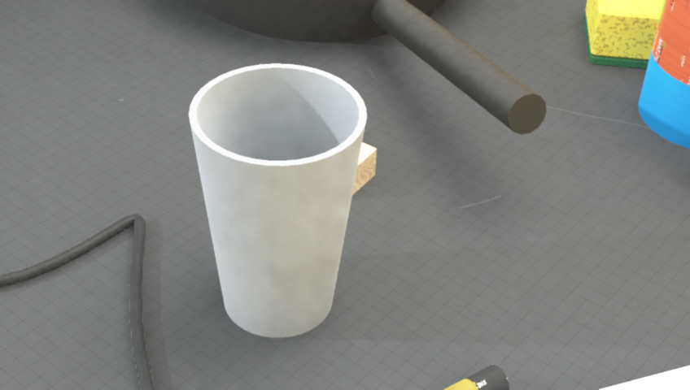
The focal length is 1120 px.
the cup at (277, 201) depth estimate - 458 mm.
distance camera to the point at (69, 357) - 507 mm.
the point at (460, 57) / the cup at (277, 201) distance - 184 mm.
